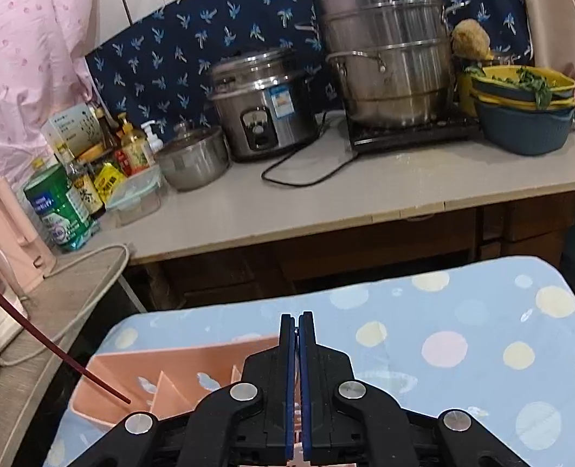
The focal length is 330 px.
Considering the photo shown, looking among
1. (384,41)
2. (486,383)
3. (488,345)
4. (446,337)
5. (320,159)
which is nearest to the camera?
(486,383)

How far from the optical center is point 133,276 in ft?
2.230

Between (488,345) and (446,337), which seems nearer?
(488,345)

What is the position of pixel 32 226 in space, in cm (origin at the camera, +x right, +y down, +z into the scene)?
(-51.4, -1.7, 53.3)

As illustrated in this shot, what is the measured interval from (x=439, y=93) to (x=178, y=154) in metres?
0.588

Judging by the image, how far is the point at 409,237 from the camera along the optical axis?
62.8cm

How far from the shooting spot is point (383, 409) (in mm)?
67

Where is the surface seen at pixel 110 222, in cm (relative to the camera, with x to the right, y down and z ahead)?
(-47.2, -3.0, 80.7)

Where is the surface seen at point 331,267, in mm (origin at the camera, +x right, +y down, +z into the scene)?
(91, 69, 684)

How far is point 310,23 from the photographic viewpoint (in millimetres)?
828

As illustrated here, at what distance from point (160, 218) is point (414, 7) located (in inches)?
26.78

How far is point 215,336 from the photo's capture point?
0.420 m

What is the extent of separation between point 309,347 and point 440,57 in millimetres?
663

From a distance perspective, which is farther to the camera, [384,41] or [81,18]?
[81,18]

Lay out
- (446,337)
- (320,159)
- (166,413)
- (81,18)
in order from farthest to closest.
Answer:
(81,18)
(320,159)
(446,337)
(166,413)

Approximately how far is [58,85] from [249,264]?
2.873 feet

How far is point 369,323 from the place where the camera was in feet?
1.191

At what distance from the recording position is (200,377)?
0.232 meters

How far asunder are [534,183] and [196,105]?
1.001 meters

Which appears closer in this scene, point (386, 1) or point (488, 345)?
point (488, 345)

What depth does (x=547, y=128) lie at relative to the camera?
0.453 metres

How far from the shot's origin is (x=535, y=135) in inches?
18.58

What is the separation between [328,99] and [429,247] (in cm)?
57.4
